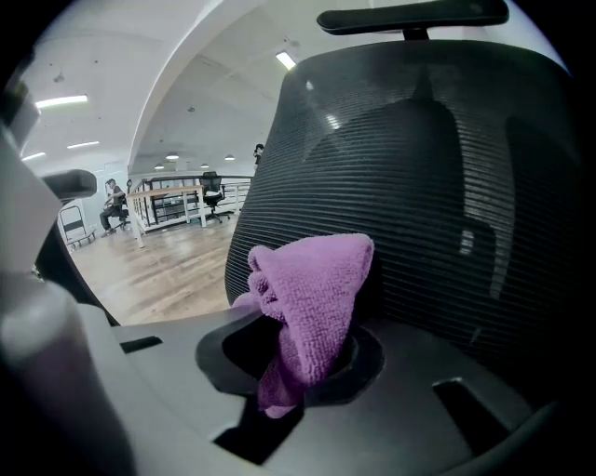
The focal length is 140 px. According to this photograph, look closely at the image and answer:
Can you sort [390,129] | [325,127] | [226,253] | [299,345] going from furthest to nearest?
[226,253], [325,127], [390,129], [299,345]

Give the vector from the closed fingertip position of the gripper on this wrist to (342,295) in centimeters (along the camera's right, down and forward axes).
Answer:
(3.1, -2.2, -4.0)

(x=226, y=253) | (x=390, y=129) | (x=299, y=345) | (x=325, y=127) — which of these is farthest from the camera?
(x=226, y=253)

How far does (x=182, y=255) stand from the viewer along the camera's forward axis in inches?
52.61

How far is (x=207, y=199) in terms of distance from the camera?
2.518m

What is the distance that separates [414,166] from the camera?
0.073m

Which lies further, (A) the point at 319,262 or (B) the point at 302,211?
(B) the point at 302,211

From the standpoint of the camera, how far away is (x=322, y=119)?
12.4 centimetres

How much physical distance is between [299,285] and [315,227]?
52 mm

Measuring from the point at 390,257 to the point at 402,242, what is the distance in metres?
0.012

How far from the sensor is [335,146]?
11.0cm

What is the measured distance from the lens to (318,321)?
61 mm

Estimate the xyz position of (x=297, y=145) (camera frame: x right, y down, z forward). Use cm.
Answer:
(0.3, -9.5, 13.5)

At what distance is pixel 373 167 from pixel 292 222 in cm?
7.7

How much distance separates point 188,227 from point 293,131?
117.36 inches

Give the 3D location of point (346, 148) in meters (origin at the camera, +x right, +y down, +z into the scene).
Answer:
(0.045, -0.073, 0.104)

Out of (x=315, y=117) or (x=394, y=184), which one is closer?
(x=394, y=184)

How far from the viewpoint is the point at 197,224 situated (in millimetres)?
2502

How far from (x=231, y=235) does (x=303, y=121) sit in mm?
2053

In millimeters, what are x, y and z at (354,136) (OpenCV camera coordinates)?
(52, -86, 102)

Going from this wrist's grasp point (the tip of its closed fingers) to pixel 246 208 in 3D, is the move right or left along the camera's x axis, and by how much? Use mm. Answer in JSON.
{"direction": "left", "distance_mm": 48}

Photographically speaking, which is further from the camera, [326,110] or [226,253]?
[226,253]

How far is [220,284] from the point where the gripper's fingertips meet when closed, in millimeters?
1084

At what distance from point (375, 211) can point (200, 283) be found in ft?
4.085

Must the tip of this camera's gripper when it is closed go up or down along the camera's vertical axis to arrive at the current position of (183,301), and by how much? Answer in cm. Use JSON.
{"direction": "down", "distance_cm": 40.3}

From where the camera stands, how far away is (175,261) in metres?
1.195

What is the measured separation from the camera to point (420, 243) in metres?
0.068
